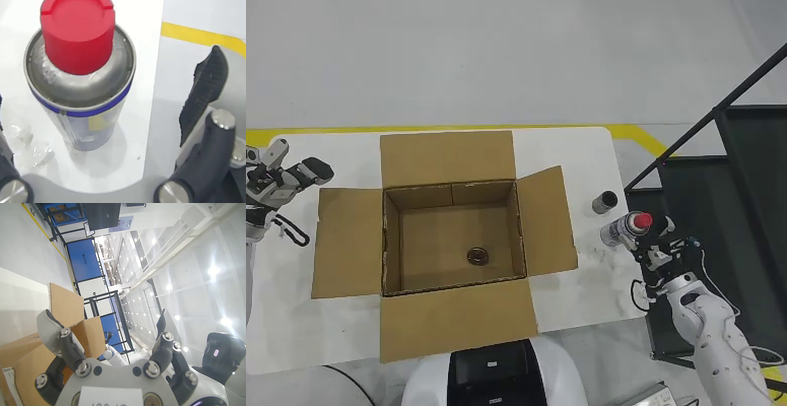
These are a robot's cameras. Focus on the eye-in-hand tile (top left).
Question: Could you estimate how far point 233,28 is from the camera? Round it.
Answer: 119 centimetres

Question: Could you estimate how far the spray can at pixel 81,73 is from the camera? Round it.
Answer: 10 centimetres

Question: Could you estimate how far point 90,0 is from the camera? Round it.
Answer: 8 centimetres

